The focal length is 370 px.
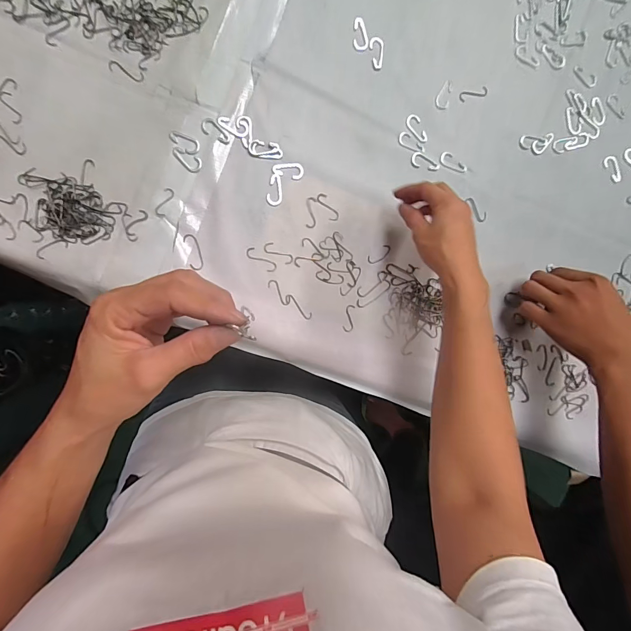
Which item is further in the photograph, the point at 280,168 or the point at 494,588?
the point at 280,168

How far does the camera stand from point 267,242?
458 mm

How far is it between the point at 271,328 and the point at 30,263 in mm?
284

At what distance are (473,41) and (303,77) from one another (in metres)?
0.23

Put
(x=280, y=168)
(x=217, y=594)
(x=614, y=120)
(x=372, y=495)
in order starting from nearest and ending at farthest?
(x=217, y=594)
(x=372, y=495)
(x=280, y=168)
(x=614, y=120)

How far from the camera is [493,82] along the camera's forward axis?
1.568 feet

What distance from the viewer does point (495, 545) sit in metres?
0.28

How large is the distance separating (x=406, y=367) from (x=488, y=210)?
235 millimetres

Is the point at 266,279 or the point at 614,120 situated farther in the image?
the point at 614,120

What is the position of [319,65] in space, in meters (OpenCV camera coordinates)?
(0.005, -0.303, 0.450)

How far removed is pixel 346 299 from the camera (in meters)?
0.47

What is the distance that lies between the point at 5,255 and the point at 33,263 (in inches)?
1.35

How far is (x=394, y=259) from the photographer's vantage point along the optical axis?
1.573 feet

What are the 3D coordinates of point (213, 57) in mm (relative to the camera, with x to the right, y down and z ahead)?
(-120, -302, 435)

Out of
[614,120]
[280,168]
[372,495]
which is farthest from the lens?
[614,120]

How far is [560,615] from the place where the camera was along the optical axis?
21.9 centimetres

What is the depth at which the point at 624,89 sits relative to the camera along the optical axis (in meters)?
0.51

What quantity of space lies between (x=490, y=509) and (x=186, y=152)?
0.48 m

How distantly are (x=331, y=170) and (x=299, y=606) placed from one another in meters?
0.43

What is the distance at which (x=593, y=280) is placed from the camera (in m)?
0.42

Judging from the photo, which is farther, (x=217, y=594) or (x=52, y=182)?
(x=52, y=182)

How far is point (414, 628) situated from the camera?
179 mm

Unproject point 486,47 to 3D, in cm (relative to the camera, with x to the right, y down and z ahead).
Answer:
(21.8, -34.2, 47.4)
